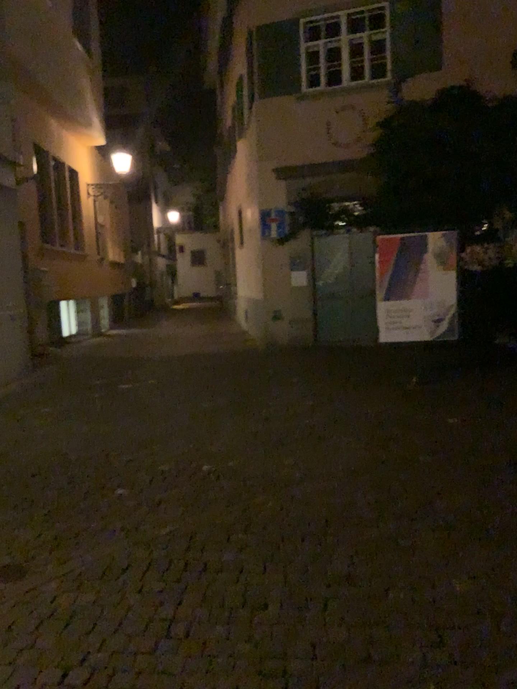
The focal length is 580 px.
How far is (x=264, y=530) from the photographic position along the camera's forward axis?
11.2 feet

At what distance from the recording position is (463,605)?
8.73 ft

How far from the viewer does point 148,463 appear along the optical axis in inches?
179

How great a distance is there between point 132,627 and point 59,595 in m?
0.47

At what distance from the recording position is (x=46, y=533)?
3.37 metres

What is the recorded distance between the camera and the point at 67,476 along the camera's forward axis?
4238 millimetres

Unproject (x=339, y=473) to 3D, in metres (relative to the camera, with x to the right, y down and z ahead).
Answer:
(0.61, 1.03, 4.34)

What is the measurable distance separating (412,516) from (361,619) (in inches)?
45.7

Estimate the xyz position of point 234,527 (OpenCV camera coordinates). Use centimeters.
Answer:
(-14, 113, 343)

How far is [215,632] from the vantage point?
96.2 inches

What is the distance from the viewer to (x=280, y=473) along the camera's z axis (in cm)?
434

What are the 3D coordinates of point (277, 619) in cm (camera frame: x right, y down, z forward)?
(9, 124, 254)

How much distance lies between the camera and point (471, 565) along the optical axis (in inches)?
119

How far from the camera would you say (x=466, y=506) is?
148 inches

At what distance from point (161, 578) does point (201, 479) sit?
1.38m
